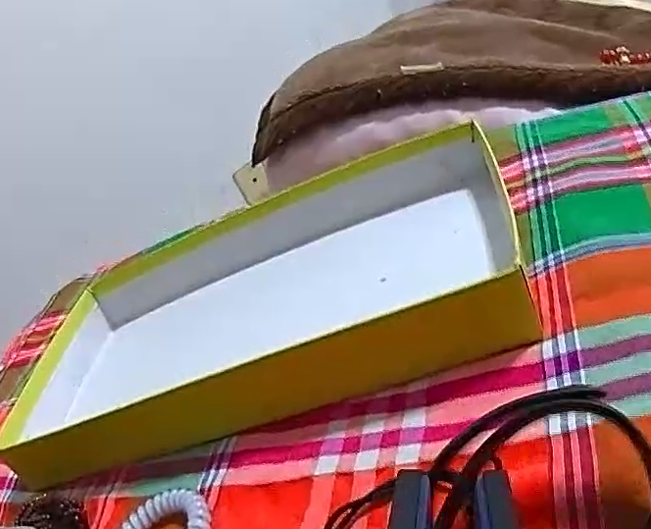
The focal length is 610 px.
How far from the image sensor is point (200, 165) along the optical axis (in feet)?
4.207

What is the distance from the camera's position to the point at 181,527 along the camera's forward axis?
0.218m

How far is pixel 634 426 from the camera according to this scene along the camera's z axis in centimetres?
15.4

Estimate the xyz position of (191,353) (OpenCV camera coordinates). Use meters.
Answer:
(-0.073, 0.046, 0.318)

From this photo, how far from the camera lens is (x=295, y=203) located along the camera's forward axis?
353mm

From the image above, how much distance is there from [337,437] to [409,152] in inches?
6.82

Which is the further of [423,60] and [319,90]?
[319,90]

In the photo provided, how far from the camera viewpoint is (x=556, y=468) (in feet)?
0.515

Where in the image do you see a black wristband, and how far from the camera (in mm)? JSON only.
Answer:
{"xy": [608, 496], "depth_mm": 141}

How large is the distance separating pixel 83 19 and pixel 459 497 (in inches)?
47.25

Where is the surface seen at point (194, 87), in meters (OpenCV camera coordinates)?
(-0.296, -0.387, 1.270)

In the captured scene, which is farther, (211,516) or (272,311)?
(272,311)

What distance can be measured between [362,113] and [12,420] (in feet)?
1.289

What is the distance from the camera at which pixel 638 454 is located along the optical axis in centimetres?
14.6

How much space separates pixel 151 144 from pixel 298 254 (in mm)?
946

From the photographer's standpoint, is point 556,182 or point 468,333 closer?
point 468,333

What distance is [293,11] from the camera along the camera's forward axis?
1.474m

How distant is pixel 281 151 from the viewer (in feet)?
2.036
